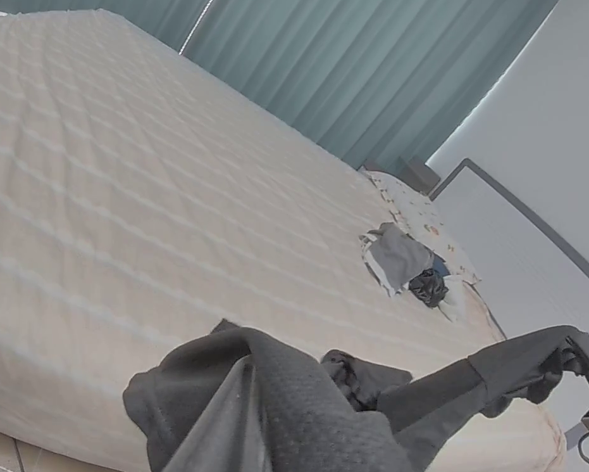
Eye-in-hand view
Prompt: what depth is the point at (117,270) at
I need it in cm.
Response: ~37.8 cm

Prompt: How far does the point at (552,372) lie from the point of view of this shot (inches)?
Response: ~9.6 in

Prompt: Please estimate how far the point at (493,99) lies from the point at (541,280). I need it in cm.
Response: ~125.3 cm

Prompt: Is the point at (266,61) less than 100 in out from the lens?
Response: yes

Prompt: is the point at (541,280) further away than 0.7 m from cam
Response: yes

